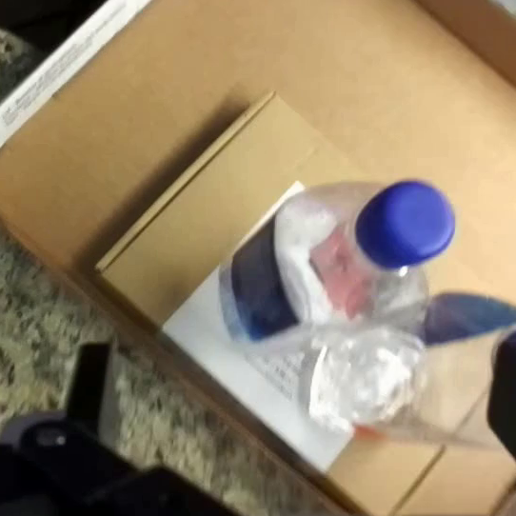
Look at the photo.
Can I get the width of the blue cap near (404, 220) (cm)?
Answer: 3.3
